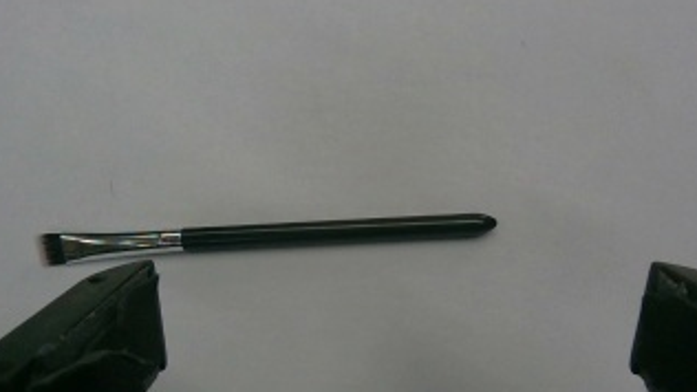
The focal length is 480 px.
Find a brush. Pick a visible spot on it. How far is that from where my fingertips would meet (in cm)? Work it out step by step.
Where the fingertips would meet: at (387, 282), depth ≈ 11.2 cm
Brush: at (270, 236), depth ≈ 15.9 cm
Forward = object depth − fingertip depth = 15.9 − 11.2 = 4.7 cm
Right of the fingertips ≈ -3.5 cm
Down from the fingertips ≈ -1.3 cm
Straight-line distance = √(forward² + right² + down²) = √(4.7² + (-3.5)² + (-1.3)²) = 6.0 cm
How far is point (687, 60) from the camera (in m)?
0.18
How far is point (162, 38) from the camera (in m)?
0.19
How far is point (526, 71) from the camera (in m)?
0.18
